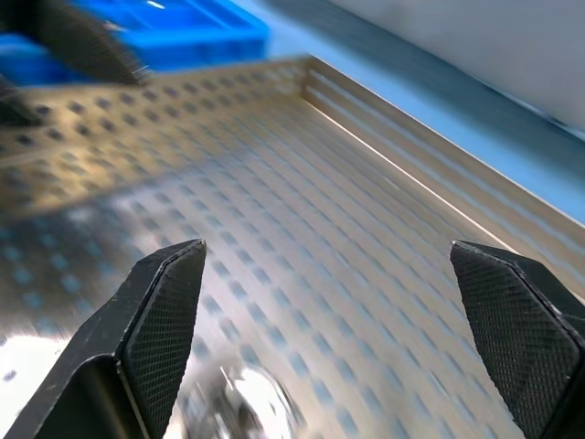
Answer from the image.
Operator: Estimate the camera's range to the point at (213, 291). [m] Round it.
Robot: 0.17
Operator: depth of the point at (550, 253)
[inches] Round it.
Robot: 9
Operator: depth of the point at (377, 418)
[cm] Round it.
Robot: 15
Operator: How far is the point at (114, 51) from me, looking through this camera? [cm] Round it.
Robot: 16
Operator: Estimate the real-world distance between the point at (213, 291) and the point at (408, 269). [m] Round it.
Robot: 0.11
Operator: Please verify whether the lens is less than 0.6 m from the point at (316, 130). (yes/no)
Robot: yes
